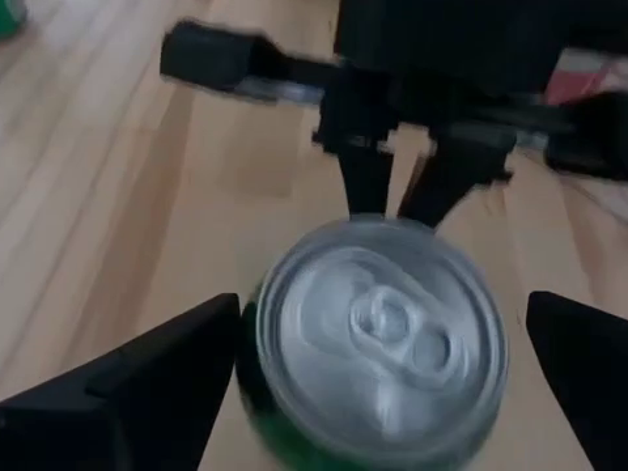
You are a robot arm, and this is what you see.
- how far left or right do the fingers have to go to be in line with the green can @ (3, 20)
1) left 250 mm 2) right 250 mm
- 1
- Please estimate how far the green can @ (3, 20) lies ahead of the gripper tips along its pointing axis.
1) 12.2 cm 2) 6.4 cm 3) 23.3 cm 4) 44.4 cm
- 3
